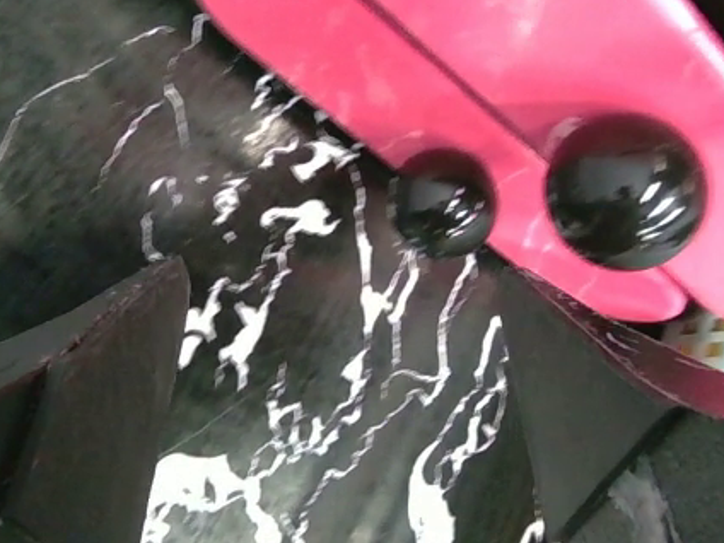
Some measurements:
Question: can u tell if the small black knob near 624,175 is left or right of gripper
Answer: right

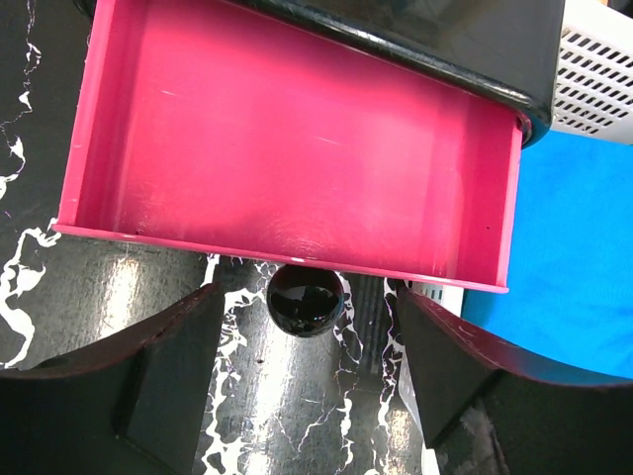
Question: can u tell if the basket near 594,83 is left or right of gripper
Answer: right

